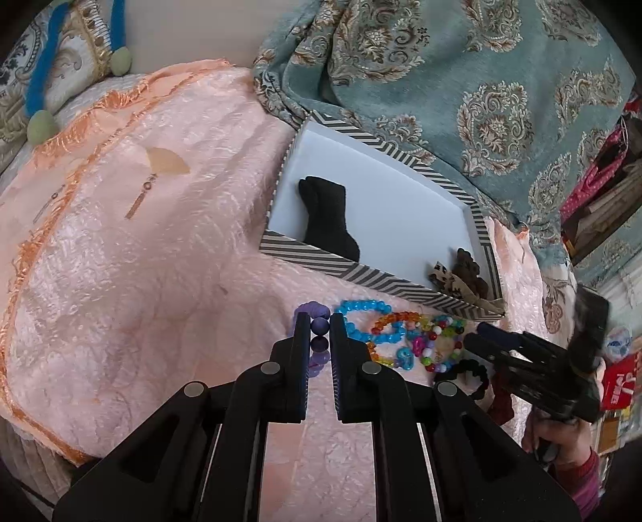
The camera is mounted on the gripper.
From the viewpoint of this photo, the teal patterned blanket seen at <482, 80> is 30.4cm away.
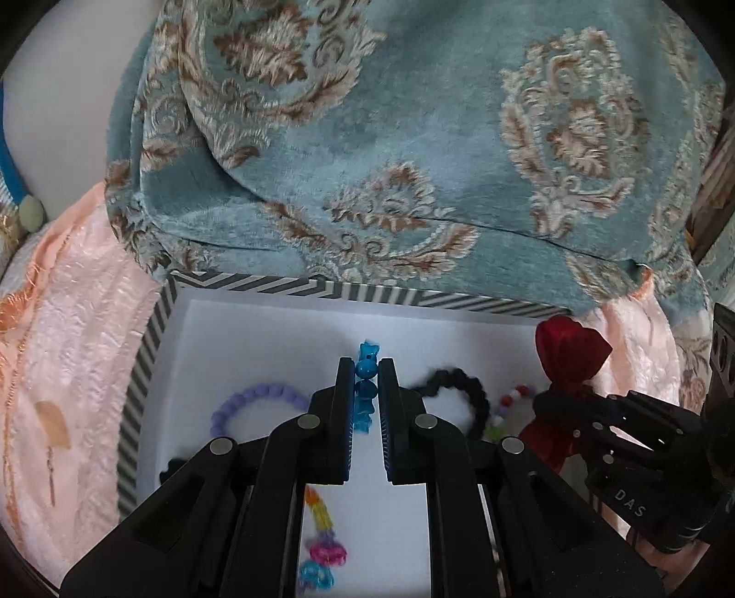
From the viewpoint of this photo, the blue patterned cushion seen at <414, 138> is 20.7cm away.
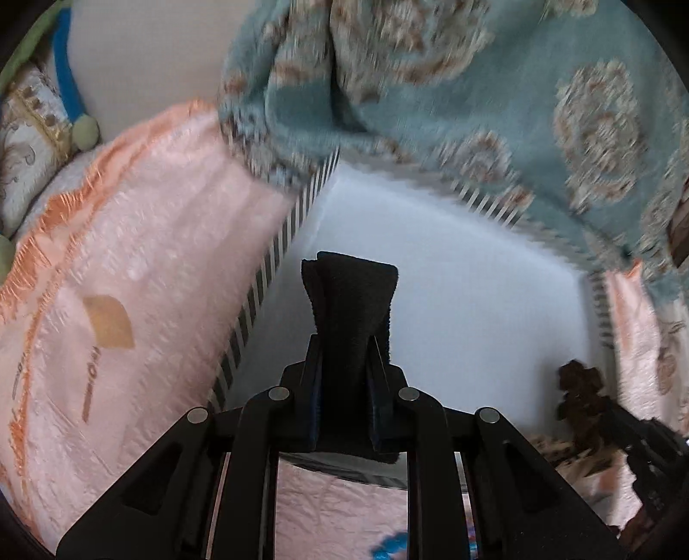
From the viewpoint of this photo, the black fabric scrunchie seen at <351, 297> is 11.7cm away.
